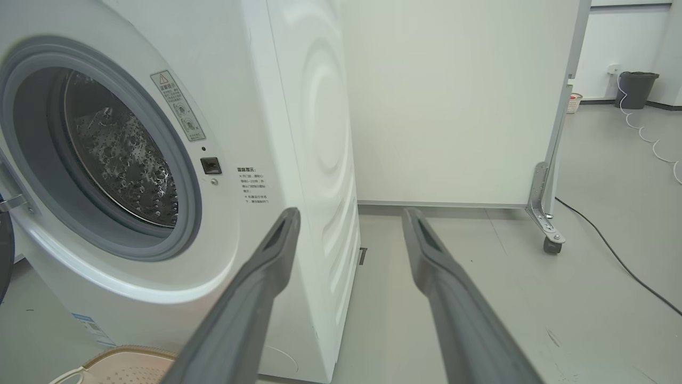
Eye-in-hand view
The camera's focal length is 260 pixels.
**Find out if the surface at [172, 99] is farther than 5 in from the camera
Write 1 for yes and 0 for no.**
1

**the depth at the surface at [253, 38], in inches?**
Somewhere near 9.6 in.

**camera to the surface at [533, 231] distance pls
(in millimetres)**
908 mm.

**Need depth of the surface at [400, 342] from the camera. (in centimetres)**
61.2 cm, roughly.

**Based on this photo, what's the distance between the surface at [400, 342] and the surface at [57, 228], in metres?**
About 0.732 m.

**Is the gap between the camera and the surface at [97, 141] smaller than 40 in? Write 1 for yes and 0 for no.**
1

